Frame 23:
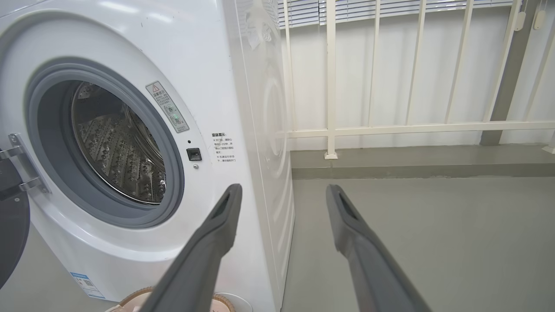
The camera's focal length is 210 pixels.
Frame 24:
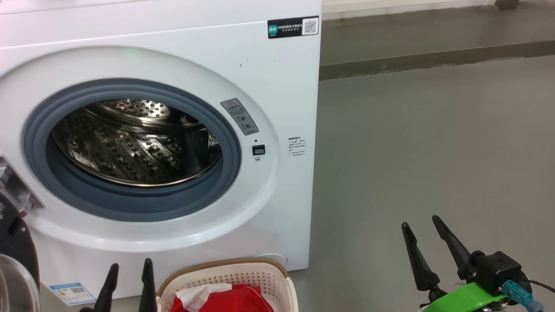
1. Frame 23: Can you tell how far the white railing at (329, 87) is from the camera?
~1026 millimetres
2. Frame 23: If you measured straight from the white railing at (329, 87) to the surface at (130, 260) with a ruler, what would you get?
~985 millimetres
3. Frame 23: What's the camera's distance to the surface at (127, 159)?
~635 millimetres
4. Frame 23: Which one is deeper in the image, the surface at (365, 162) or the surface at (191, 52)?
the surface at (365, 162)
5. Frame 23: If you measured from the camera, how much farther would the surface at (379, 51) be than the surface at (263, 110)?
~615 millimetres
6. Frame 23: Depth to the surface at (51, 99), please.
~378 millimetres
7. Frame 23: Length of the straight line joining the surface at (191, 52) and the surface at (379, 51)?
~1041 millimetres
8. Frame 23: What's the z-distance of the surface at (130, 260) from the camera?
~476 millimetres
